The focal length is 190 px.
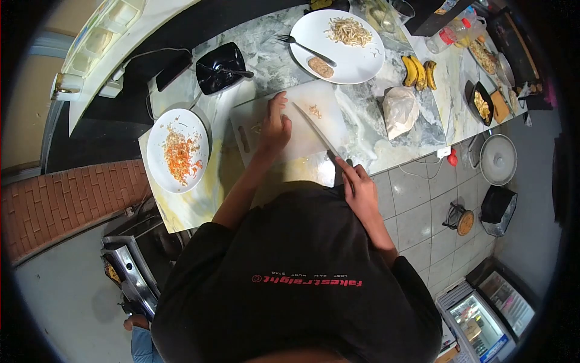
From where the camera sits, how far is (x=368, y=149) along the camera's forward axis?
1.546ft

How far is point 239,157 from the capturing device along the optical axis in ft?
1.666

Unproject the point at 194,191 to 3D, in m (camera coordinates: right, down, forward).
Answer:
(-0.287, 0.034, 0.547)

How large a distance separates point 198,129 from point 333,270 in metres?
0.506

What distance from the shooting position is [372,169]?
0.477 metres

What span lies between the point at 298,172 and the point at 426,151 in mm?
412

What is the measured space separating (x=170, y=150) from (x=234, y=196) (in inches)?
11.63

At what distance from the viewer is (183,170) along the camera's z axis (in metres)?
0.524

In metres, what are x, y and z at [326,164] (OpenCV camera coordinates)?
(0.115, -0.044, 0.492)

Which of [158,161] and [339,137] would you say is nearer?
[339,137]

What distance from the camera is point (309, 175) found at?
0.502 meters

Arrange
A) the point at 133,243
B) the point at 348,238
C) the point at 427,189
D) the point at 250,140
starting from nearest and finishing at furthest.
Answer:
the point at 348,238
the point at 250,140
the point at 133,243
the point at 427,189

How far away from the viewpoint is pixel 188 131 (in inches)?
19.96

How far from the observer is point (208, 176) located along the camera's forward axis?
0.534 metres

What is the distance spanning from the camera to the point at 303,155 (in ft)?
1.625

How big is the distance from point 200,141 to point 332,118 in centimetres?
38.0

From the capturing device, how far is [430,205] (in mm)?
1332

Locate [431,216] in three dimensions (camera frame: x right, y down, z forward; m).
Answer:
(1.430, 0.341, 1.354)

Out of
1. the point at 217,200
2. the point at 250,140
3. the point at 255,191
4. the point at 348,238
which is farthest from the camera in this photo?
the point at 217,200

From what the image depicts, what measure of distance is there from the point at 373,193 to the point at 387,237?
0.372 feet

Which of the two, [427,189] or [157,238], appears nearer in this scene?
[427,189]

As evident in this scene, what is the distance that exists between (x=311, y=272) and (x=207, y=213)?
17.36 inches

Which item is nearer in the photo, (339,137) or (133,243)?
(339,137)
